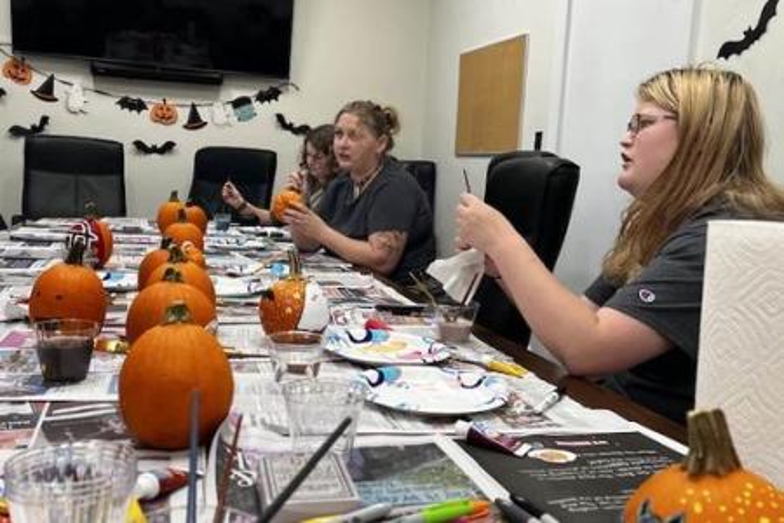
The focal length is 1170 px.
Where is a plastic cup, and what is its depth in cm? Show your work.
Pixel: (323, 412)
Endpoints: (290, 426), (366, 394)
Size in pixels = sqrt((366 - 290)**2 + (426 - 394)**2) = 82 px
Physical size ~ 9.6 cm
Distance = focal length * physical size / size in pixels = 1170 * 9.6 / 82 = 137.0 cm
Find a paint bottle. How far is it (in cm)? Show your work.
Pixel: (490, 438)
Endpoints: (455, 426), (528, 450)
Size in pixels = sqrt((528 - 455)**2 + (450 - 426)**2) = 77 px
Physical size ~ 9.2 cm
Distance = focal length * physical size / size in pixels = 1170 * 9.2 / 77 = 139.8 cm
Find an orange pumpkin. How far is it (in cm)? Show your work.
Pixel: (175, 382)
Endpoints: (161, 447), (187, 307)
Size in pixels = sqrt((187 - 161)**2 + (447 - 307)**2) = 142 px
Physical size ~ 16.4 cm
Distance = focal length * physical size / size in pixels = 1170 * 16.4 / 142 = 135.1 cm
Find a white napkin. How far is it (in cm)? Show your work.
Pixel: (459, 272)
Endpoints: (438, 279), (483, 264)
Size in pixels = sqrt((483 - 438)**2 + (279 - 264)**2) = 47 px
Physical size ~ 8.5 cm
Distance = focal length * physical size / size in pixels = 1170 * 8.5 / 47 = 211.6 cm
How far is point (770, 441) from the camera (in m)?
1.204
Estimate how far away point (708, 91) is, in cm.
197.2
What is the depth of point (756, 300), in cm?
121.2
